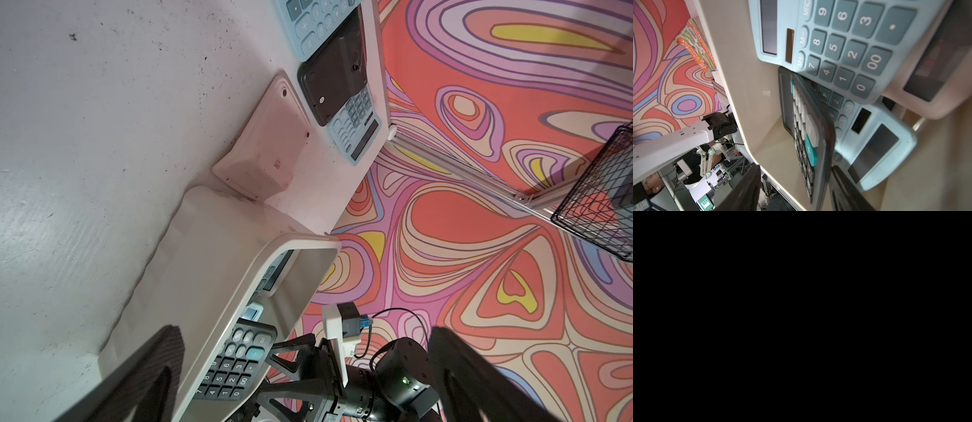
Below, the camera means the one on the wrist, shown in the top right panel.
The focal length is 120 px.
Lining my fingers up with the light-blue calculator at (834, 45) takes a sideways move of three centimetres right.
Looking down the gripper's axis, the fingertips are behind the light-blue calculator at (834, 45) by five centimetres.
